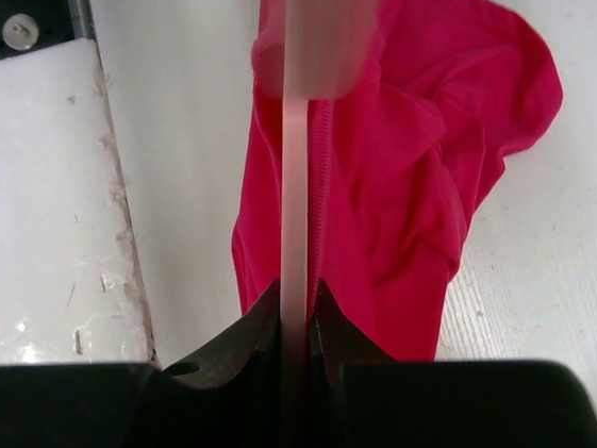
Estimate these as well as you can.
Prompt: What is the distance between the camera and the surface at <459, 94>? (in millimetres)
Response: 286 millimetres

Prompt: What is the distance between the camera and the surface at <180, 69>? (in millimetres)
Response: 336 millimetres

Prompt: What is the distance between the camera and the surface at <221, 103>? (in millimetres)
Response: 330 millimetres

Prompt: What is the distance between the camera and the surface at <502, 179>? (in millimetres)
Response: 303 millimetres

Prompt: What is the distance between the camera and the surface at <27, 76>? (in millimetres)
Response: 346 millimetres

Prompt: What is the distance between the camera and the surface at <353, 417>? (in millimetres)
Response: 31 millimetres

